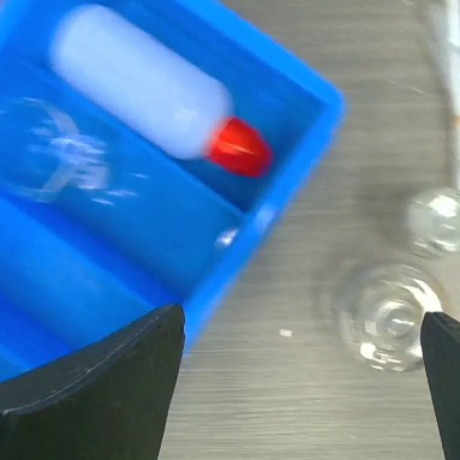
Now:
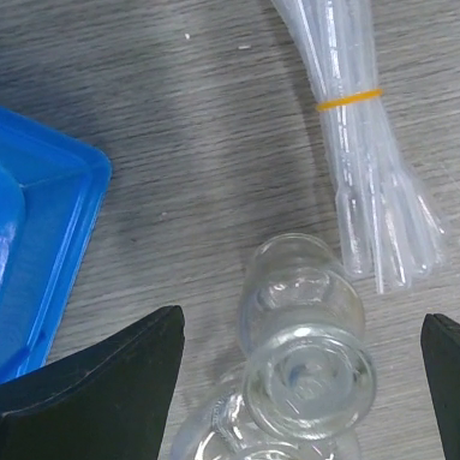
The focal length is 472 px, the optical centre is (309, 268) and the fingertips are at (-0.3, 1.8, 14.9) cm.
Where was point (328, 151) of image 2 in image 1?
[454, 145]
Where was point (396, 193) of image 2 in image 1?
out of view
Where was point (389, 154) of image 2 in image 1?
out of view
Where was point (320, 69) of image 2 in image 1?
[457, 98]
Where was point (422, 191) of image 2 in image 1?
out of view
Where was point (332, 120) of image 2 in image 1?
out of view
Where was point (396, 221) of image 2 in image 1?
out of view
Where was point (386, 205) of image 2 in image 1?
out of view
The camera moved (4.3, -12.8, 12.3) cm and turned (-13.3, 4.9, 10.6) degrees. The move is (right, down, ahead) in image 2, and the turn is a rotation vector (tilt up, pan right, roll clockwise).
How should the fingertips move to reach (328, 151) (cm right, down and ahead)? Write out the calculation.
In image 1: (454, 145)
Lens distortion: small
Without the rotation = (454, 145) rotated by (13.3, -4.9, -10.6) degrees = (386, -1)
Disparity in y = -1 - 151 = -152 px
Pixels from centre = -1 - 268 = -269 px
Depth = (focal length * move down - pixels from centre * move ahead) / disparity = (472 * (-12.8) - (-269) * 12.3) / (-152) = (-6041.6 - (-3308.7)) / (-152) = -2732.9 / (-152) = 18.0 cm
Right of the camera = (x - centre x) * depth / focal length = (328 - 309) * 18.0 / 472 = 0.7 cm
Down from the camera = (y - centre y) * depth / focal length = (151 - 268) * 18.0 / 472 = -4.5 cm
From the fingertips = (right, down, depth) - fingertips = (0.7, -4.5, 18.0) - (-0.3, 1.8, 14.9) = (1.0, -6.3, 3.1) cm
Would the fingertips close on that exact spot? no
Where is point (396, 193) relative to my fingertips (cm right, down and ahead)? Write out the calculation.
In image 1: out of view, so can't triangulate
Depth by eye ≈ 17.6 cm
Right of the camera = (x - centre x) * depth / focal length = (396 - 309) * 17.6 / 472 = 3.2 cm
Down from the camera = (y - centre y) * depth / focal length = (193 - 268) * 17.6 / 472 = -2.8 cm
From the fingertips = (right, down, depth) - fingertips = (3.2, -2.8, 17.6) - (-0.3, 1.8, 14.9) = (3.5, -4.6, 2.7) cm
Would the fingertips close on that exact spot? no
